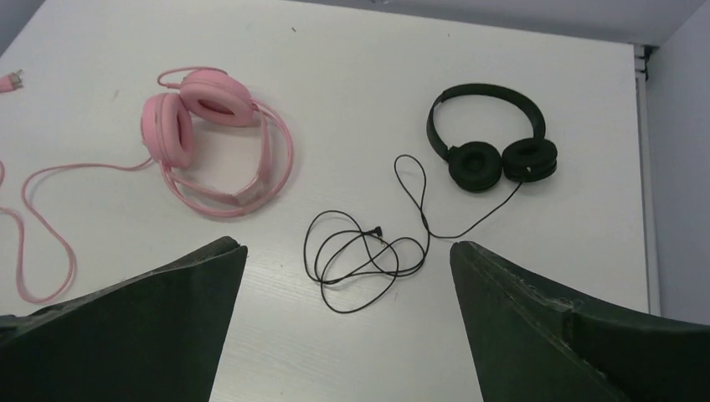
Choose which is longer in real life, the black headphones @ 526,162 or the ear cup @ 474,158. the black headphones
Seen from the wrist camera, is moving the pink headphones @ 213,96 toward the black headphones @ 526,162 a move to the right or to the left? right
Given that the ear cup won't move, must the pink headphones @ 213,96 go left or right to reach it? right
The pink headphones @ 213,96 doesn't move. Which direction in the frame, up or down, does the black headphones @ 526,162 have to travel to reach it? up
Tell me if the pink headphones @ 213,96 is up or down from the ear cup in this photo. up
